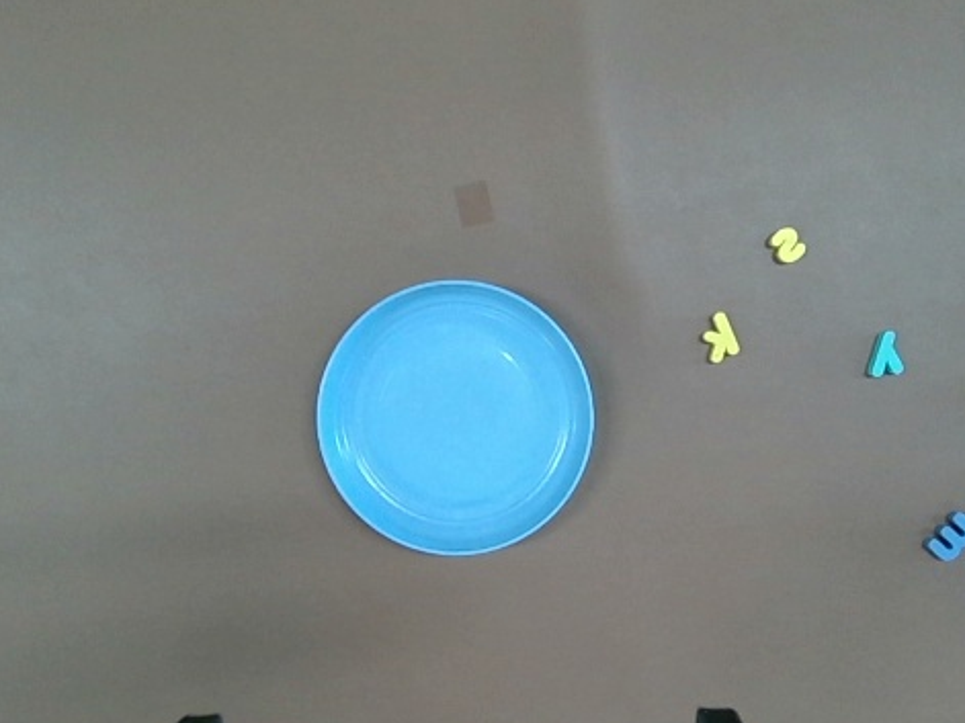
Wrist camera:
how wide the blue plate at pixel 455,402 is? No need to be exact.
20 centimeters.
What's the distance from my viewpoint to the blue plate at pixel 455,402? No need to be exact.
59 centimeters.
